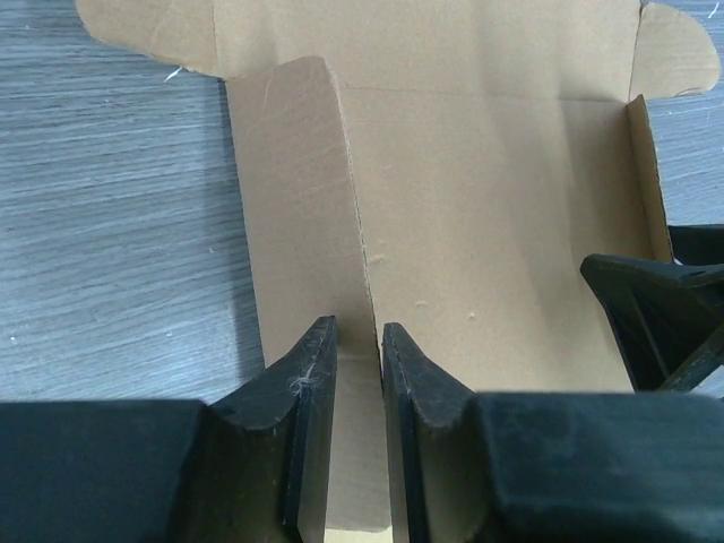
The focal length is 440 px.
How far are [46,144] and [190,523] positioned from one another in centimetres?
18.0

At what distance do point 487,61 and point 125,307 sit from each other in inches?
8.50

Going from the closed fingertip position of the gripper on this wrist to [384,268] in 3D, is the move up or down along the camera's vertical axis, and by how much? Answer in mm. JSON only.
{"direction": "up", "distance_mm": 19}

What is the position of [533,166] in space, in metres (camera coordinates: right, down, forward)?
(0.100, -0.063, 0.258)

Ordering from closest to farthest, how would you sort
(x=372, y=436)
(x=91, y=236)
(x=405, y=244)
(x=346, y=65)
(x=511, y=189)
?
(x=372, y=436) < (x=91, y=236) < (x=346, y=65) < (x=405, y=244) < (x=511, y=189)

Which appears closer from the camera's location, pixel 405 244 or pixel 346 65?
pixel 346 65

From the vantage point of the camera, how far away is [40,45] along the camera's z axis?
0.159 m

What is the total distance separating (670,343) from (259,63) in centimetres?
21.1

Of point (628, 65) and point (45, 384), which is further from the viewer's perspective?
point (628, 65)

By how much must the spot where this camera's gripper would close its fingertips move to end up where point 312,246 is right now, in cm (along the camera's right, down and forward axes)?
(-1.7, -2.8, 2.1)

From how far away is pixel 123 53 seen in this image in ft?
0.556

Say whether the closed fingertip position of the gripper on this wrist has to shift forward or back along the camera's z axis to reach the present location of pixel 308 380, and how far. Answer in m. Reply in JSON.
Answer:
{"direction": "back", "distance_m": 0.057}

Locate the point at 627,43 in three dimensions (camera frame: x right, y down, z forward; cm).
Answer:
(16.3, -14.2, 27.0)

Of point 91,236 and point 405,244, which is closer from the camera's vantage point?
point 91,236

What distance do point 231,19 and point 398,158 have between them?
9.6cm

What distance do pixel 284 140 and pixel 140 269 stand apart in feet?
0.275

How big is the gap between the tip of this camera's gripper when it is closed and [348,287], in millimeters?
17

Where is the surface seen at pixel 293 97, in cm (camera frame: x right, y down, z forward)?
(-2.6, -6.7, 16.9)

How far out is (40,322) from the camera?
0.179 m

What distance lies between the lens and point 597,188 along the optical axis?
0.276 metres

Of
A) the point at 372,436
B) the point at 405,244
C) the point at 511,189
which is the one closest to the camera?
the point at 372,436

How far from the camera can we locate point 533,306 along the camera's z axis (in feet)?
0.857

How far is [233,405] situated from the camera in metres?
0.078

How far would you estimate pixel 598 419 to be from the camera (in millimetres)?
34

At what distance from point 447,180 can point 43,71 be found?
18.1cm

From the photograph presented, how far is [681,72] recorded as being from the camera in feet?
0.949

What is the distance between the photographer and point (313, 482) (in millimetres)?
91
